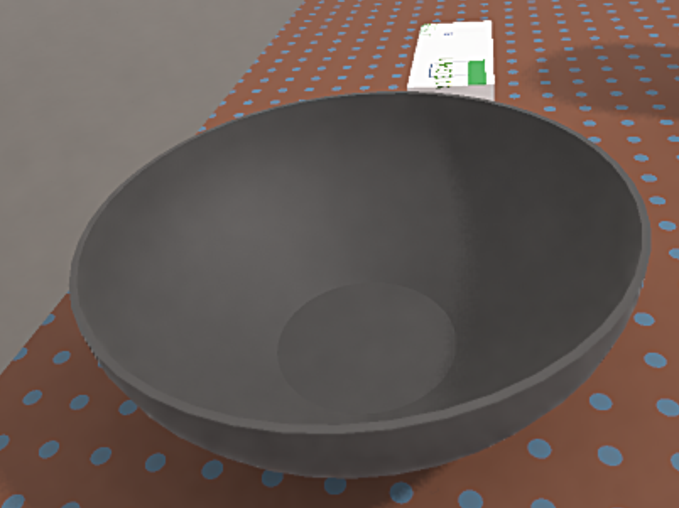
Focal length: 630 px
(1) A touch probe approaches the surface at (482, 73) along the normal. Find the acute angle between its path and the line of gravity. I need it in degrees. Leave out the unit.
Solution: 0
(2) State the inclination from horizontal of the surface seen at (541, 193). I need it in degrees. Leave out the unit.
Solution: 60
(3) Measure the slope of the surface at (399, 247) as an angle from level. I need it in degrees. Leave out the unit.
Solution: 31
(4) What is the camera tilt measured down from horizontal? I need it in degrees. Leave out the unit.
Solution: 37
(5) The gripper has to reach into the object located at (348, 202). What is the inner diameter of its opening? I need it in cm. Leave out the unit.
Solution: 20.0
